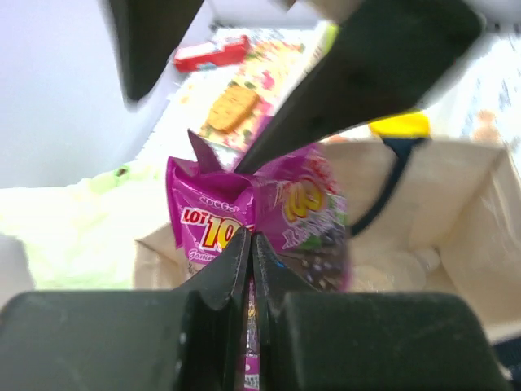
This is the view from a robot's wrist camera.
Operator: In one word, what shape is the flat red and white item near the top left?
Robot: Rectangular
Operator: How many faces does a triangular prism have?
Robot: Five faces
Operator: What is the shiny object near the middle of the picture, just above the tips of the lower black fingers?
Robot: A purple packet
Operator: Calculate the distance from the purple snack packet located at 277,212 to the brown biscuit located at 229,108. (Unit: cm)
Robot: My estimate is 53.2cm.
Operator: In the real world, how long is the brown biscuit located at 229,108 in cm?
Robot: About 11.4cm, I think.
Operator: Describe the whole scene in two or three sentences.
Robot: Black gripper fingers surround a shiny purple packet with yellow printing, with an open beige box behind it. Around the box are a pale green cloth-like area on the left, a red and white item near the top, and something yellow with a dark handle on the right. The background is bright and blurry.
